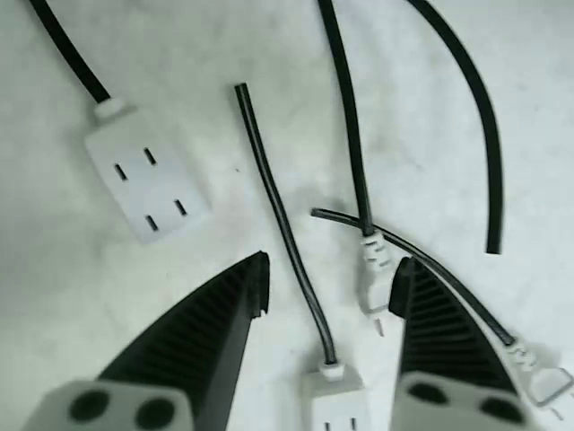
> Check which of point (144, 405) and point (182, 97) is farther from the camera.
point (182, 97)
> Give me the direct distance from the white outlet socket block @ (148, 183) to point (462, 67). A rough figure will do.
about 14 centimetres
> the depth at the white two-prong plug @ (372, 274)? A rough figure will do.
about 19 centimetres
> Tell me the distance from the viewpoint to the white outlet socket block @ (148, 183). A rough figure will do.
about 17 centimetres
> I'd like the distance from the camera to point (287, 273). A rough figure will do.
about 19 centimetres
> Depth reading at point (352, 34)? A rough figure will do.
about 17 centimetres
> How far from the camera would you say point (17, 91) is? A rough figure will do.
about 16 centimetres
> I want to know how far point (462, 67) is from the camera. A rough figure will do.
about 17 centimetres
